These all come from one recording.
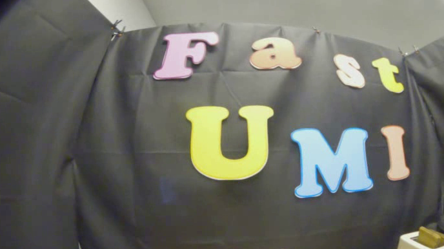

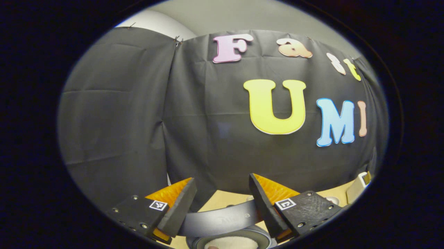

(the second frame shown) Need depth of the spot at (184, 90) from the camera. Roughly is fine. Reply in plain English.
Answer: I'd say 0.69 m.
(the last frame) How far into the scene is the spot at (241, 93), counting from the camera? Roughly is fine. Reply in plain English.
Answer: I'd say 0.62 m.
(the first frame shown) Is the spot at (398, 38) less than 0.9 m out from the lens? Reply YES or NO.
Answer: NO
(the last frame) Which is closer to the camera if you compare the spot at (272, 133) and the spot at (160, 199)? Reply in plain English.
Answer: Closer: the spot at (160, 199)
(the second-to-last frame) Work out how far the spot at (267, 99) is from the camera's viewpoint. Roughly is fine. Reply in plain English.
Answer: Depth: 0.90 m.
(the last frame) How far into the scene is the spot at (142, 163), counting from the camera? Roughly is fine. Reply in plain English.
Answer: Looks like 0.50 m.
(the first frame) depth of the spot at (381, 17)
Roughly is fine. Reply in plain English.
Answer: 1.60 m from the camera.
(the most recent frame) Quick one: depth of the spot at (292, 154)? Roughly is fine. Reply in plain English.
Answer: That's 0.53 m.
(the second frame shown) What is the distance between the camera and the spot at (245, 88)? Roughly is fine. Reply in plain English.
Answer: It's 0.61 m away.
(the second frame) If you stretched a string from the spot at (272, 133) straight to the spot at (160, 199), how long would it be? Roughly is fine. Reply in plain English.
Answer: Estimated: 0.59 m.
